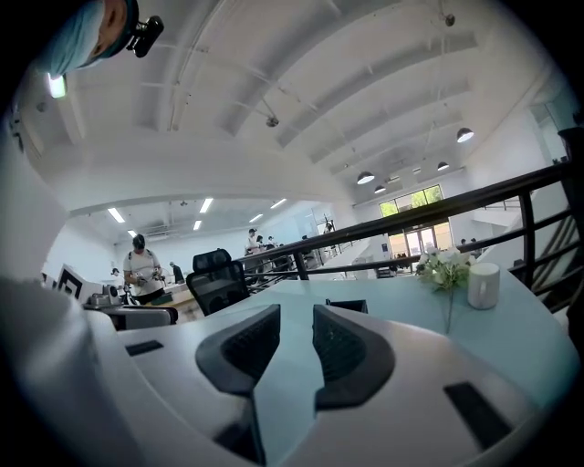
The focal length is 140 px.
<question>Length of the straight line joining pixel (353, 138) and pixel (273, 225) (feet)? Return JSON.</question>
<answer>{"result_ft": 15.3}</answer>
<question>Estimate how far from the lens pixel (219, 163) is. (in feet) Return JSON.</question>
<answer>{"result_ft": 7.9}</answer>
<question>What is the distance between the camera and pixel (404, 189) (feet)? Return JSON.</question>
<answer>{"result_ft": 17.2}</answer>
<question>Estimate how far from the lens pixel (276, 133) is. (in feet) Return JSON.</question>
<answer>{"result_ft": 10.5}</answer>
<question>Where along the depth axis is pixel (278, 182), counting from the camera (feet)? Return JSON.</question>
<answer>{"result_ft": 11.3}</answer>
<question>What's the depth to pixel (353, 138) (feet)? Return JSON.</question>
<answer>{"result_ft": 12.0}</answer>
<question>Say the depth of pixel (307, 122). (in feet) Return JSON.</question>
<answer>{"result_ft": 9.7}</answer>
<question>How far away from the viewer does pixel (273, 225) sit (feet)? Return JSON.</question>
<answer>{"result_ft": 20.4}</answer>
